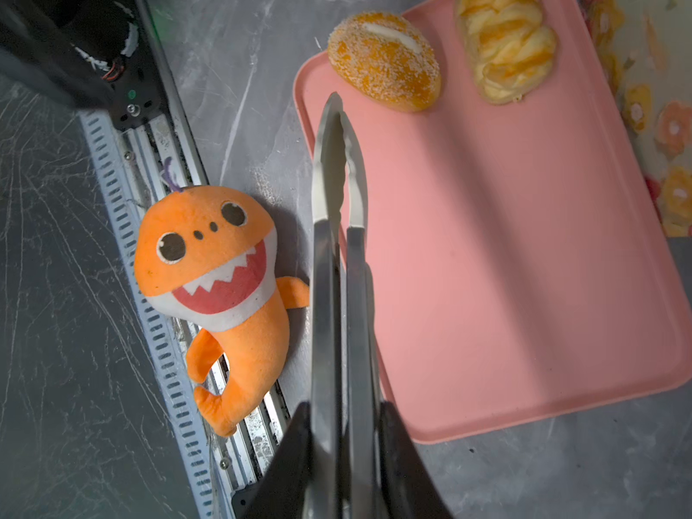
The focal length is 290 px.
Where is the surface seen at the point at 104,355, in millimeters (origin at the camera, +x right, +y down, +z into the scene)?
(-298, 110, 361)

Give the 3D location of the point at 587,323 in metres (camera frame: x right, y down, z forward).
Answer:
(0.220, 0.054, 0.268)

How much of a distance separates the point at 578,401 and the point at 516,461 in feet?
0.260

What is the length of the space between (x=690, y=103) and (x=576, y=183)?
0.083 m

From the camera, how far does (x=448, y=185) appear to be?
0.286 metres

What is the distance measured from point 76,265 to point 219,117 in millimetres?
254

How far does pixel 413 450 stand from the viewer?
0.225 feet

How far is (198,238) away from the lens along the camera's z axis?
0.762 feet

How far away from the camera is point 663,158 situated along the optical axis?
0.224 meters

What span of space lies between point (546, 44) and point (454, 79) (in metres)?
0.075

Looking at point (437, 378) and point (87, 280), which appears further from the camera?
point (87, 280)

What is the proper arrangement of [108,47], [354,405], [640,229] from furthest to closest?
[108,47]
[640,229]
[354,405]

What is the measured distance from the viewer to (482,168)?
28.0cm

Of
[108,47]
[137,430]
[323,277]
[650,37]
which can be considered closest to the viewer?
[323,277]

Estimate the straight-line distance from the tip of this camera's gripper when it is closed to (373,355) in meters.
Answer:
0.021

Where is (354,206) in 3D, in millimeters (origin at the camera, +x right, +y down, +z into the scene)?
(4, -22, 125)

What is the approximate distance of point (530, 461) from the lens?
0.283m

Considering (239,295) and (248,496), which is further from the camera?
(248,496)

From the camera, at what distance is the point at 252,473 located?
33.2cm

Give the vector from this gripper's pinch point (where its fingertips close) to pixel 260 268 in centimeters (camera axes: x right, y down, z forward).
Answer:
(-7.5, -4.1, 16.6)

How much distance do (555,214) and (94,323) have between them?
1.727ft

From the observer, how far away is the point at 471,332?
0.939ft

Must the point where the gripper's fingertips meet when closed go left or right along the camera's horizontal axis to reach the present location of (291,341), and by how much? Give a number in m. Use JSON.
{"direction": "left", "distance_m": 0.058}

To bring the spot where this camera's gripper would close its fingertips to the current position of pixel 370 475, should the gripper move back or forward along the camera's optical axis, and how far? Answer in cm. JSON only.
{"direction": "back", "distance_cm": 2.7}

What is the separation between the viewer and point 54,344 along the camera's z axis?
1.226 ft

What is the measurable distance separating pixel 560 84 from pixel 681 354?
0.806 ft

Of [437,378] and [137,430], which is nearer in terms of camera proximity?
[437,378]
